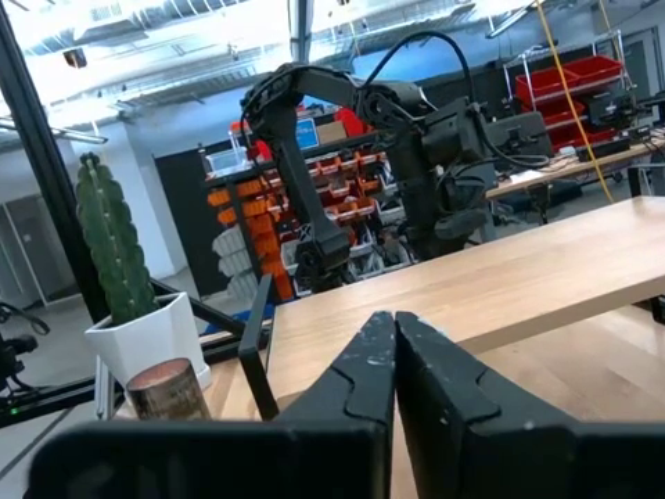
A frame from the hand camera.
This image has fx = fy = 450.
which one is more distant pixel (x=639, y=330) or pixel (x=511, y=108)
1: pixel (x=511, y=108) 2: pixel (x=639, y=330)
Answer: 1
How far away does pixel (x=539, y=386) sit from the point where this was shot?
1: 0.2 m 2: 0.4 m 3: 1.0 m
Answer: 2
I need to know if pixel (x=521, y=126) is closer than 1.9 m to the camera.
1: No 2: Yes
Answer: 1
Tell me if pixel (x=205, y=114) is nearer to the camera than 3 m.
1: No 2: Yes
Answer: 1
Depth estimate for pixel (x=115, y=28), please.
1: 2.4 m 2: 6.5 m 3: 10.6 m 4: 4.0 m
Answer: 4
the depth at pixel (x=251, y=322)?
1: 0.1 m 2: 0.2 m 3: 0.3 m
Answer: 3
